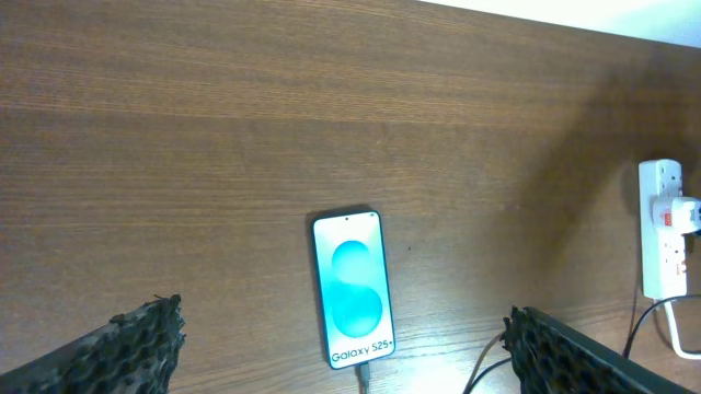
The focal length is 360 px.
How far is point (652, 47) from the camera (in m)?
0.559
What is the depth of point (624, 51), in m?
0.538
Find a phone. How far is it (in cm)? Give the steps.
Pixel: (346, 234)
Opposite edges: (344, 215), (363, 361)
Apparent span = √((363 - 344)² + (361 - 215)²) = 147 px
Actual span ≈ 15.6 cm
Distance from the camera = focal length × actual span / apparent span = 360 × 15.6 / 147 = 38.2 cm
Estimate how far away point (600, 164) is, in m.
0.512
